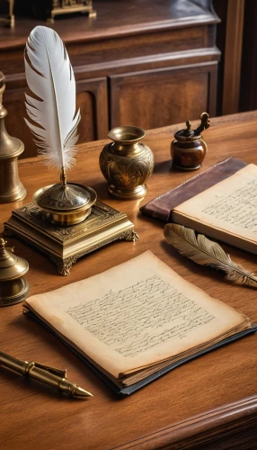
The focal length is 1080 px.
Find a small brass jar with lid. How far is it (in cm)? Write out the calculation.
Pixel: (190, 146)
Endpoints: (180, 169), (203, 112)
Size in pixels = √((203 - 180)² + (169 - 112)²) = 61 px
Real size ≈ 9.7 cm
Distance = focal length · real size / size in pixels = 1080 · 9.7 / 61 = 171.7 cm
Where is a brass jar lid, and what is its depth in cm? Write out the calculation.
Pixel: (66, 202)
Endpoints: (34, 202), (94, 202)
Size in pixels = 94 - 34 = 60 px
Real size ≈ 8.4 cm
Distance = focal length · real size / size in pixels = 1080 · 8.4 / 60 = 151.2 cm
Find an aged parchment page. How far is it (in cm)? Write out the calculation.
Pixel: (134, 314)
Endpoints: (26, 301), (243, 316)
Size in pixels = √((243 - 26)² + (316 - 301)²) = 218 px
Real size ≈ 27.8 cm
Distance = focal length · real size / size in pixels = 1080 · 27.8 / 218 = 137.7 cm
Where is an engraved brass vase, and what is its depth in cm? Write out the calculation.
Pixel: (127, 163)
Endpoints: (126, 126), (128, 198)
Size in pixels = √((128 - 126)² + (198 - 126)²) = 72 px
Real size ≈ 10.8 cm
Distance = focal length · real size / size in pixels = 1080 · 10.8 / 72 = 162.0 cm
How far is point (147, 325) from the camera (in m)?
1.36
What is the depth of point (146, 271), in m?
1.46
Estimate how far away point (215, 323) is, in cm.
135.7
